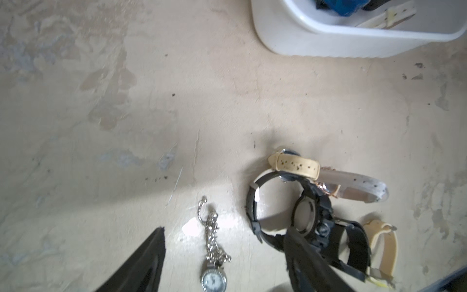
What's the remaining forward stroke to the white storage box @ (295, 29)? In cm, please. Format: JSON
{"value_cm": 9.7}
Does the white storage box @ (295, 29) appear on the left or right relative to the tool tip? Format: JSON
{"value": "right"}
